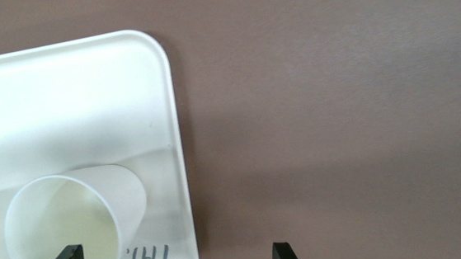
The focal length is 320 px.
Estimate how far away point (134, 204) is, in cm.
23.3
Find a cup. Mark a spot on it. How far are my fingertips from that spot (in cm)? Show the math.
Where the fingertips would meet: at (178, 248), depth ≈ 16.4 cm
Cup: at (91, 207), depth ≈ 27.5 cm
Ahead = object depth − fingertip depth = 27.5 − 16.4 = 11.1 cm
Right of the fingertips ≈ -8.2 cm
Down from the fingertips ≈ 0.5 cm
Straight-line distance = √(ahead² + right² + down²) = √(11.1² + (-8.2)² + 0.5²) = 13.8 cm
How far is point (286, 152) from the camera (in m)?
0.25
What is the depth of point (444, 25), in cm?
22.6
